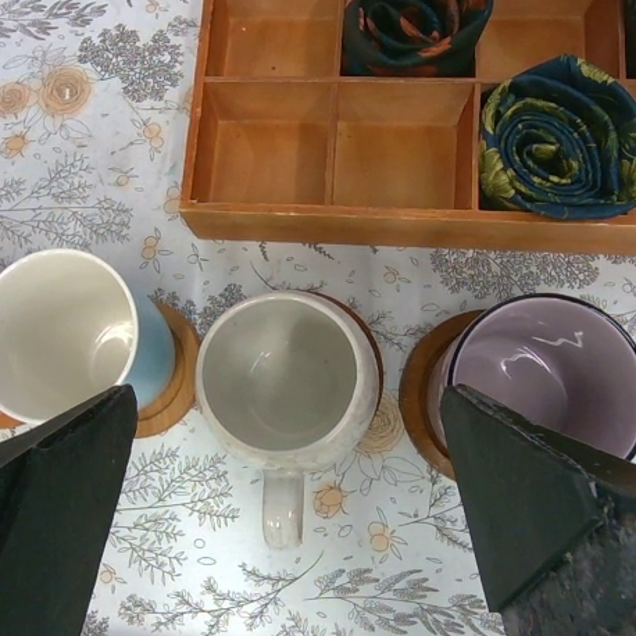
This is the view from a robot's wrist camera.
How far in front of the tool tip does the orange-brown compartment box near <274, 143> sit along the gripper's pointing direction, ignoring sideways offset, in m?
Approx. 0.256 meters
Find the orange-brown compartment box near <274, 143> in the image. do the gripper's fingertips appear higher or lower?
Lower
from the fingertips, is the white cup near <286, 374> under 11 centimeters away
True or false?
False
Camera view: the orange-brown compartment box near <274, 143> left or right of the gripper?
Left
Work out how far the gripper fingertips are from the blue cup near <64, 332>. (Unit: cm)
Approx. 21.5 centimeters
